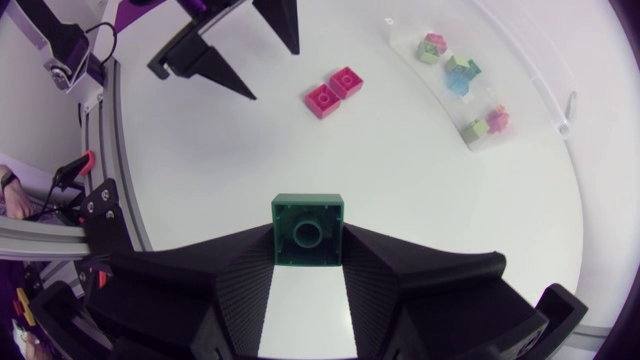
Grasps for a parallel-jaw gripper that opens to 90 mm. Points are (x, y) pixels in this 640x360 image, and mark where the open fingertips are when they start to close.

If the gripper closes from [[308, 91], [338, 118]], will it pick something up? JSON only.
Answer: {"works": true}

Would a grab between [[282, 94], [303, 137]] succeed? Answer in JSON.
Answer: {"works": false, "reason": "misses"}

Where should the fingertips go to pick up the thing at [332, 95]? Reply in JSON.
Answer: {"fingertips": [[297, 92], [348, 119]]}

